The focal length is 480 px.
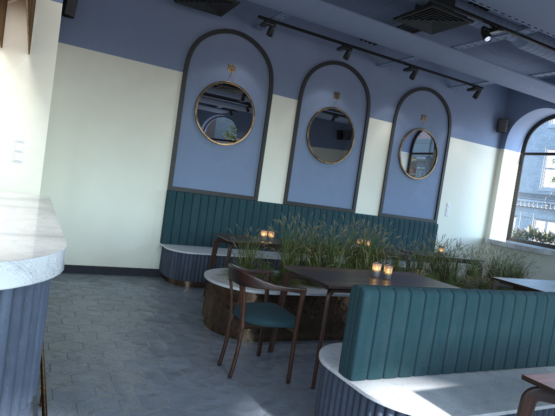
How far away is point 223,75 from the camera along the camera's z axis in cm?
644

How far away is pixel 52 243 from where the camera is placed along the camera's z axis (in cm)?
169

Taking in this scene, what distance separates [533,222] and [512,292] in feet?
21.3

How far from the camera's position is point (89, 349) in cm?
360

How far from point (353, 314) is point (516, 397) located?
102cm

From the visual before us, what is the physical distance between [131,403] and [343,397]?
1.27 meters

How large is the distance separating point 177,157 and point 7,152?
8.08 ft

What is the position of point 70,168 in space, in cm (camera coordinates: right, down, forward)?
(-246, -47, 571)

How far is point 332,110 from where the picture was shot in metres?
7.25

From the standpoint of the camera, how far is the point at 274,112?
6.84m

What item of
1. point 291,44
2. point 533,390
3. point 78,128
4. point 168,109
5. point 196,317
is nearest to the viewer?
point 533,390

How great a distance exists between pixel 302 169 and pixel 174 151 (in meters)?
1.93

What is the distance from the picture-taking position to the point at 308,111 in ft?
23.2

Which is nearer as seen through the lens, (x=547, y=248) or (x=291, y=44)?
(x=291, y=44)

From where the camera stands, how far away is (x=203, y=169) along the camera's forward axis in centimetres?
645

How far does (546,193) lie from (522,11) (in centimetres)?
501

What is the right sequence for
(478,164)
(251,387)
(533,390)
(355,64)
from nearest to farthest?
(533,390), (251,387), (355,64), (478,164)

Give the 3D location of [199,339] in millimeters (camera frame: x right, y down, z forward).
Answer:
(-670, 1137, 4143)

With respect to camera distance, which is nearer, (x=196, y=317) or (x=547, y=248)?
(x=196, y=317)

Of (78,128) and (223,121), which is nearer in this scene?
(78,128)

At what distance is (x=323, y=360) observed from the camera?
278cm

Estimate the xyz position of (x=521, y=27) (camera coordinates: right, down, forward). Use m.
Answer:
(2.95, -2.18, 5.82)

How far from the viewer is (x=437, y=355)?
2.79 meters
